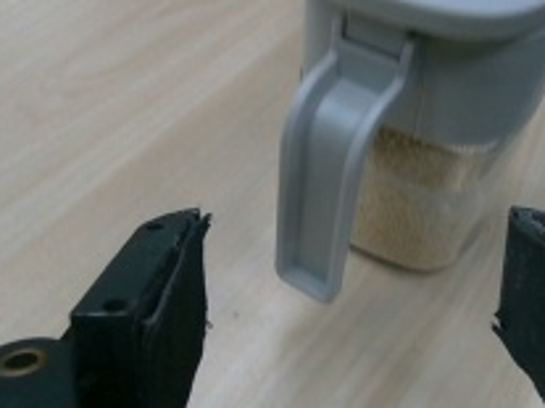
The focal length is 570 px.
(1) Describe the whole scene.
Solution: A clear container with a grey top and a grey handle stands on a light wood-grain surface, with tan grainy contents inside. Two black gripper fingers reach in from the lower left and the right edge of the view.
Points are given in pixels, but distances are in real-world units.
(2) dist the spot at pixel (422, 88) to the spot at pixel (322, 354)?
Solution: Around 4 inches, point to point.
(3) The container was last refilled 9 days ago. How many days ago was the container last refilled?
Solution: 9 days ago.
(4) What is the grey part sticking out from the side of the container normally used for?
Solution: It is normally used for holding and lifting the container.
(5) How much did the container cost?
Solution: Can't tell from the photo.
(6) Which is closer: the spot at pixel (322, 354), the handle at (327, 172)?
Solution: I'd say the handle at (327, 172).
